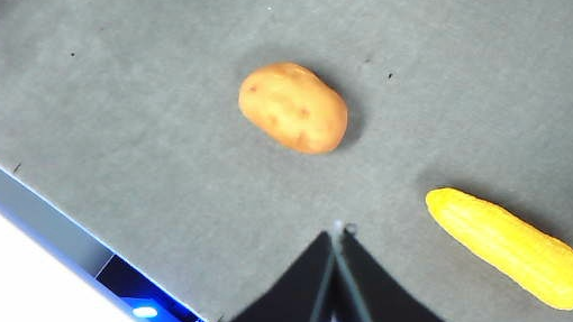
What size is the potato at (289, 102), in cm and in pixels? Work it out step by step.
Physical span ≈ 8.9 cm
Endpoints: (250, 73), (340, 141)
Apparent span = √((340 - 250)² + (141 - 73)²) = 113 px
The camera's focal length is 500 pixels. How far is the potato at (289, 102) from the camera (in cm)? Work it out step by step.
Depth = focal length × physical span / apparent span = 500 × 8.9 / 113 = 39.4 cm
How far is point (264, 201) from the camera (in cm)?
42.3
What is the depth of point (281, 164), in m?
0.429
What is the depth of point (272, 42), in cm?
45.2
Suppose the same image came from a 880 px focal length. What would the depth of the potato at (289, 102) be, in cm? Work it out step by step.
Depth = focal length × physical span / apparent span = 880 × 8.9 / 113 = 69.3 cm
